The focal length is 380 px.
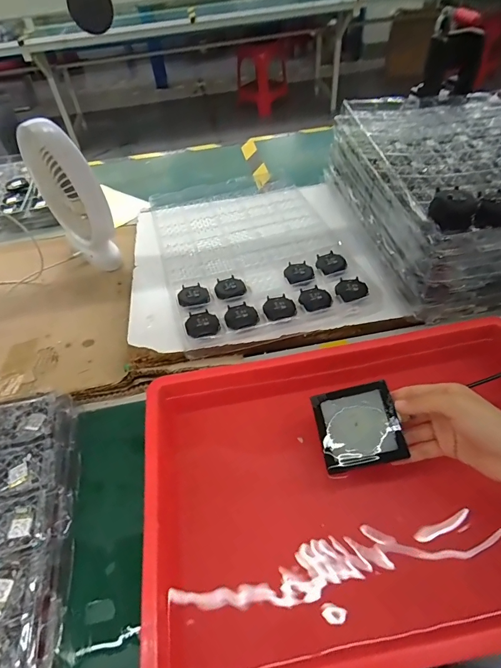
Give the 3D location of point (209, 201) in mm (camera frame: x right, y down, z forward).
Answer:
(-87, -278, 794)

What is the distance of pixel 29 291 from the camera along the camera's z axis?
67.3 cm

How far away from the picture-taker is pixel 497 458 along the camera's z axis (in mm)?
311

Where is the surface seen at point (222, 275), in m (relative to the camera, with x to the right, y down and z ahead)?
(-0.047, -0.098, 0.631)

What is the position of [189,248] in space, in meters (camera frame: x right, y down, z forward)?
(-0.111, -0.157, 0.693)

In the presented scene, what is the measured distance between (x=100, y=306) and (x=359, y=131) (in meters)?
0.54

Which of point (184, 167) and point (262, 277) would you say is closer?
point (262, 277)

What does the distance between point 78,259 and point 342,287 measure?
1.606 feet

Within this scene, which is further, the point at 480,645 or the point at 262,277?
the point at 262,277

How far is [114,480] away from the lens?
18.11 inches

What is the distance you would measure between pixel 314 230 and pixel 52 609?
25.36 inches

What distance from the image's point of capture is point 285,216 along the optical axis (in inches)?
28.86

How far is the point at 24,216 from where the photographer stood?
0.80m

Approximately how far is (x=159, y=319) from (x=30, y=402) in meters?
0.20

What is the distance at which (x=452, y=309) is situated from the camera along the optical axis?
512 millimetres

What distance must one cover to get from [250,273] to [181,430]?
0.965ft

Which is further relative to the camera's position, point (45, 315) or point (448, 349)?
point (45, 315)

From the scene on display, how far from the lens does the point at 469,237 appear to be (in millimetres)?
473

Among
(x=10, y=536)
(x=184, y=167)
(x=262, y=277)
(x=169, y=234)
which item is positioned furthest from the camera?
(x=184, y=167)

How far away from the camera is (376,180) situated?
58.9 centimetres

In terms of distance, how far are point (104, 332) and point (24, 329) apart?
0.443ft

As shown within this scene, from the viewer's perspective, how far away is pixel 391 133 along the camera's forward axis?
669 mm

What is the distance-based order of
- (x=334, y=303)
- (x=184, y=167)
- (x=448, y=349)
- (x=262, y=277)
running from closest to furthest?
(x=448, y=349) < (x=334, y=303) < (x=262, y=277) < (x=184, y=167)
